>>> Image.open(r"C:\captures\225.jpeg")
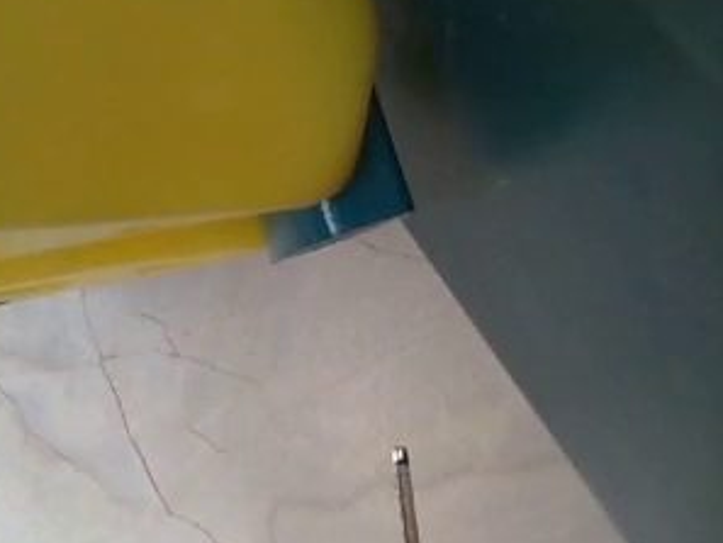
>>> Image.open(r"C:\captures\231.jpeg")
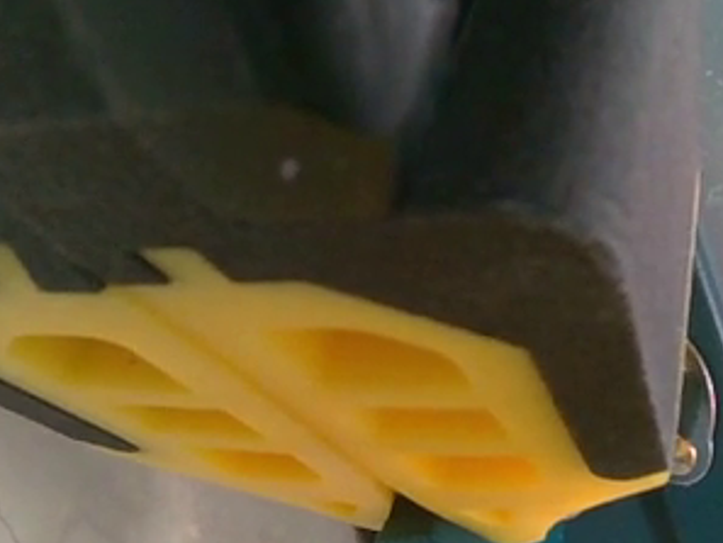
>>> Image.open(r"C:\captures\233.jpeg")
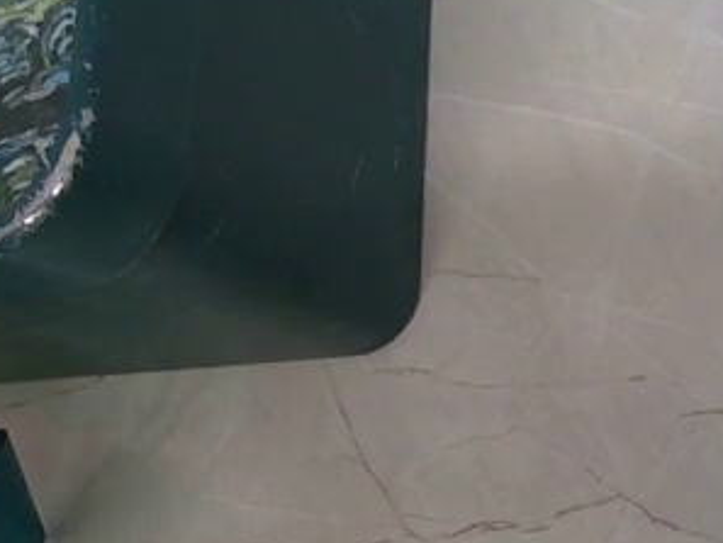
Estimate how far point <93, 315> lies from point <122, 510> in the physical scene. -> approx. 6.8 centimetres
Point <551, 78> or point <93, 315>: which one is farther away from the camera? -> point <551, 78>
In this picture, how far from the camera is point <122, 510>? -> approx. 18.8 centimetres
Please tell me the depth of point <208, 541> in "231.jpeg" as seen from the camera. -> approx. 14.2 centimetres
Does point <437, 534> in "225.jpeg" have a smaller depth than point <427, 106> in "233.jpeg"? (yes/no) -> yes
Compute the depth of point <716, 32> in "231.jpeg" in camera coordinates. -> approx. 14.1 centimetres
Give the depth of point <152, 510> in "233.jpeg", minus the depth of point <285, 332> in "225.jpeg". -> 3.3 centimetres
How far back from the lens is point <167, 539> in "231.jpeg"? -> approx. 13.9 centimetres
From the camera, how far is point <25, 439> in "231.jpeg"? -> approx. 13.1 centimetres
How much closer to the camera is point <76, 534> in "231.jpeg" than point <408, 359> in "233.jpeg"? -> 3.0 centimetres
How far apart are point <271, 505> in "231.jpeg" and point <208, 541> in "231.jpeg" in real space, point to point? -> approx. 1.3 centimetres
